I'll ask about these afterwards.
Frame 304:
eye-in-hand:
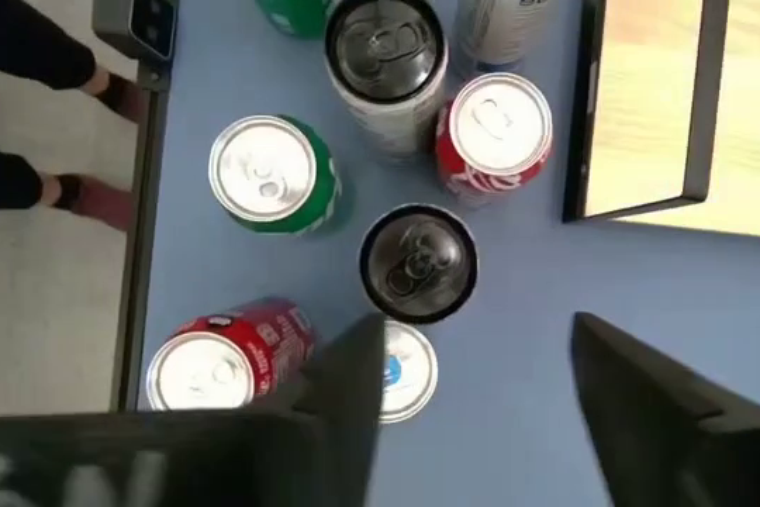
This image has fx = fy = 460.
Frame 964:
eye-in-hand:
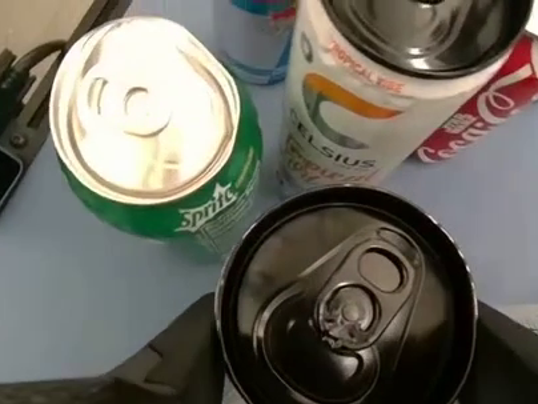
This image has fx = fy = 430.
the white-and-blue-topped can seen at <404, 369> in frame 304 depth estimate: 21.3 cm
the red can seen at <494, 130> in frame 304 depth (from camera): 23.7 cm
